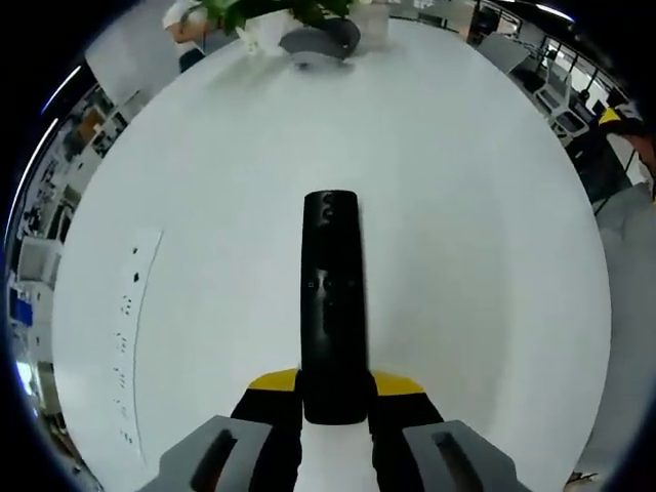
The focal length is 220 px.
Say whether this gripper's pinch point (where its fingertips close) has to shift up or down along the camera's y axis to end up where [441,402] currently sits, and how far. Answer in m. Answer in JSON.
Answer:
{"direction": "down", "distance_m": 0.045}

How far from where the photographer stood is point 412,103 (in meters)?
0.205

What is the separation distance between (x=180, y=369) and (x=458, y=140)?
0.346 meters

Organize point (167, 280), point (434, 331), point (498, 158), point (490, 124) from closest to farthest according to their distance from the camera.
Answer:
point (434, 331) → point (167, 280) → point (498, 158) → point (490, 124)

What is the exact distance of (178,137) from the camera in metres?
0.220

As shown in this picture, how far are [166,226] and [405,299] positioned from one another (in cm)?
23.2

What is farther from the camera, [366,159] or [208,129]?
[208,129]

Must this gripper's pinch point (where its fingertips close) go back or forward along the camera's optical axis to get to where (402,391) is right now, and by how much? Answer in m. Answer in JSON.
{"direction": "back", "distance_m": 0.045}

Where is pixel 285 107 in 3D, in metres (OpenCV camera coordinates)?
(-0.066, -0.192, 0.211)

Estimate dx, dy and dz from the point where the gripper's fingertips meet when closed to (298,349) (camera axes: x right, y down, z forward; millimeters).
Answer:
(-24, 6, 8)

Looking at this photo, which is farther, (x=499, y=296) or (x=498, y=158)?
(x=498, y=158)

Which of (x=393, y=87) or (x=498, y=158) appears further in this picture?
(x=393, y=87)

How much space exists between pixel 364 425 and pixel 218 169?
0.258 metres

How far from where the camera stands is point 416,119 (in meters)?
0.194

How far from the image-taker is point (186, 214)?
17.1 cm

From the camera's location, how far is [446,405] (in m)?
0.113

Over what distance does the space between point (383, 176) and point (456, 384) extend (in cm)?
17.1

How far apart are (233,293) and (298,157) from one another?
13.1 centimetres

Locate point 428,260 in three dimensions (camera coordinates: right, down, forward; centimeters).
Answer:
(6.4, -0.1, 14.5)

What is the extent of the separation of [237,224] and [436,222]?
0.520ft

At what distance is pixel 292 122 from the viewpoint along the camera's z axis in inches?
7.82

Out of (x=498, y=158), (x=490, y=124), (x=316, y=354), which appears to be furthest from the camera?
(x=490, y=124)

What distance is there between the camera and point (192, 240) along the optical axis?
0.529 ft

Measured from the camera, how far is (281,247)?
154mm

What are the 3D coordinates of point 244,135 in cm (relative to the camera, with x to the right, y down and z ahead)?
(-10.7, -14.4, 19.8)

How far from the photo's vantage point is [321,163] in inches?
6.93

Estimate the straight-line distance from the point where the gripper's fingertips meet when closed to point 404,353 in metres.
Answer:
0.046
